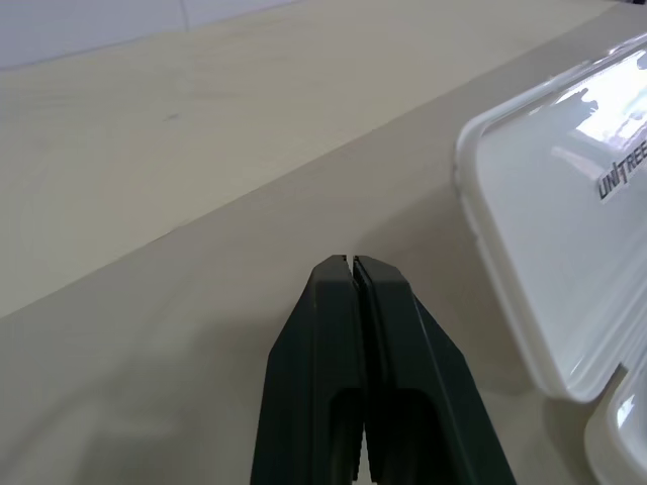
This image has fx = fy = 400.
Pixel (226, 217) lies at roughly 21.0 centimetres from the camera.
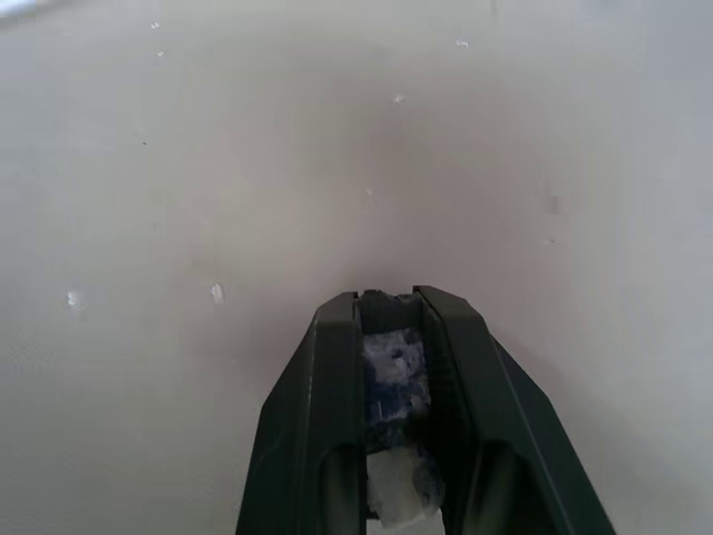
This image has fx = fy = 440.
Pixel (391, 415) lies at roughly 7.1 centimetres from the camera.
